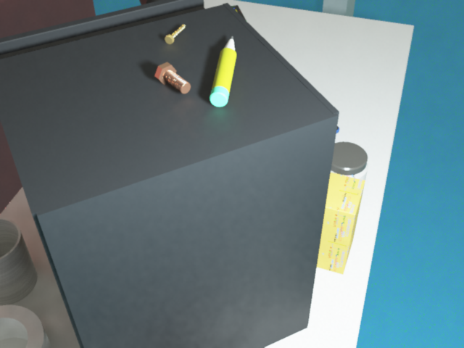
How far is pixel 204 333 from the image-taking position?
0.68 m

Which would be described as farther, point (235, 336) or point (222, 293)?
point (235, 336)

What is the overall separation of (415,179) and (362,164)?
4.228 ft

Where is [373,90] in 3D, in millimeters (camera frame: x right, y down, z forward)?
(286, -170, 1191)

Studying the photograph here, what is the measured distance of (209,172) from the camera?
516 mm

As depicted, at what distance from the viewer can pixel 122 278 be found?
0.55m

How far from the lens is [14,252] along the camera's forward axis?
0.78 meters

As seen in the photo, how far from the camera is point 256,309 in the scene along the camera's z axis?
70.4 cm

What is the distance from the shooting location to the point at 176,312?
0.63 metres

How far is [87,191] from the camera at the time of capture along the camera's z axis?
477 mm

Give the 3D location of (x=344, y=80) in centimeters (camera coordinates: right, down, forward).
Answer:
(23.4, -19.4, 121.8)

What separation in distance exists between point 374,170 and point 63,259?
656mm

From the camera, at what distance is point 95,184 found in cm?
48.3

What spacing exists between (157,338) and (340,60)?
82.0 centimetres

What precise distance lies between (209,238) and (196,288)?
74mm

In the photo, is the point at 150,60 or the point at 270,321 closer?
the point at 150,60

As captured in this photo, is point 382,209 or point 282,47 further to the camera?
point 382,209
